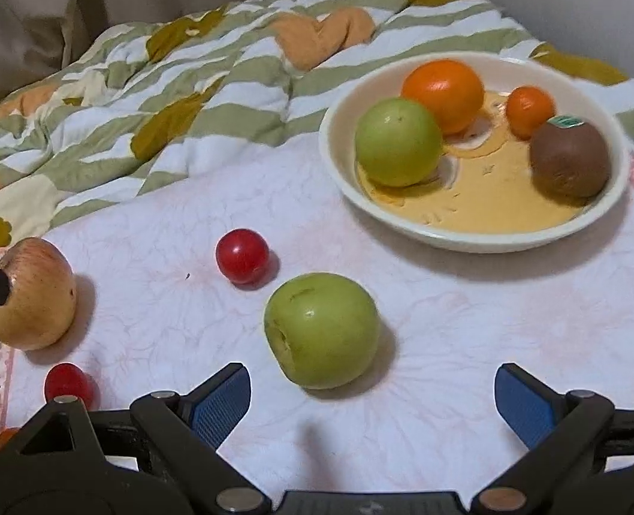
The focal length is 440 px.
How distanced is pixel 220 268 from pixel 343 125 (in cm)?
12.7

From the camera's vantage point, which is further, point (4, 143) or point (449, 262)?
point (4, 143)

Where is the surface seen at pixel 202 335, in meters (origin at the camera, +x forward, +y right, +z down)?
(0.244, -0.065, 0.043)

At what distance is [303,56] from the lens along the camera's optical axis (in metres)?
0.773

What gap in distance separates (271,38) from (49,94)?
1.951 ft

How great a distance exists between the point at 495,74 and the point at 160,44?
3.107ft

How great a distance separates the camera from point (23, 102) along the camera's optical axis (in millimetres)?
889

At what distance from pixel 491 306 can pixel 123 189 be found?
614 mm

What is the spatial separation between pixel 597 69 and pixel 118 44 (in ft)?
3.636

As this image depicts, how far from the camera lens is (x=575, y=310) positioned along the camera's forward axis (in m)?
0.204

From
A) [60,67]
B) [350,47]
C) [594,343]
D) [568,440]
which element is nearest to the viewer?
[568,440]

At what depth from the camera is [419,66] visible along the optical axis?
29.1 cm

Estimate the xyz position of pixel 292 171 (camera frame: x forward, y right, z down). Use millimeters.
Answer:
(313, -18, -61)

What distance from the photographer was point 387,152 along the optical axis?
249mm

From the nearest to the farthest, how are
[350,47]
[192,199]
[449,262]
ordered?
1. [449,262]
2. [192,199]
3. [350,47]

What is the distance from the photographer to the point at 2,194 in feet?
2.227

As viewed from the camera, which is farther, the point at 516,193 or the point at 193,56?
the point at 193,56

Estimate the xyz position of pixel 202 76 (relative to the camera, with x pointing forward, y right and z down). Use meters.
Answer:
(0.813, -0.231, -0.353)

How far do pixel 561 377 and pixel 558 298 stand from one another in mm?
45

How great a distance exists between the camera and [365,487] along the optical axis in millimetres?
177

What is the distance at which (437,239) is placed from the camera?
21.0 cm

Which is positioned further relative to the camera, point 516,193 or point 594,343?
point 516,193

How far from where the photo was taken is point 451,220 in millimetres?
252
